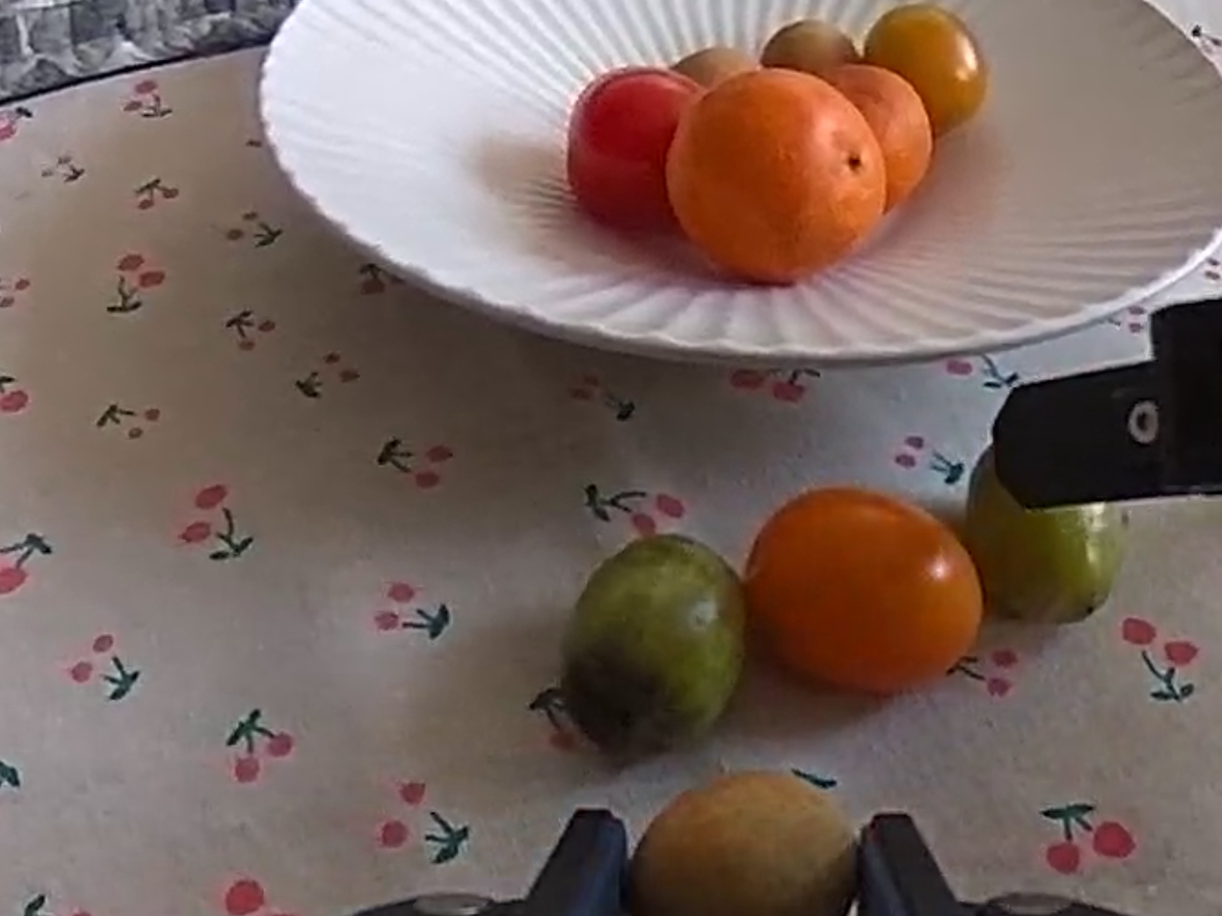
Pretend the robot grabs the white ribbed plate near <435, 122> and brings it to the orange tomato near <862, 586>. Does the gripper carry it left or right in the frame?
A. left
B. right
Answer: B
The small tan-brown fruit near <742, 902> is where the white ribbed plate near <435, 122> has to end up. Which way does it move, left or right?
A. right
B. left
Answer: A
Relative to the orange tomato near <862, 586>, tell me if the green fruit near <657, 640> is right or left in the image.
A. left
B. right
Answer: A
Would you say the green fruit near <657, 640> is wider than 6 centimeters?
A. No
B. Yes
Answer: A
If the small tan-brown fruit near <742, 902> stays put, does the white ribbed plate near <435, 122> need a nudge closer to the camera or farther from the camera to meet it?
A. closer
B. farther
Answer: A
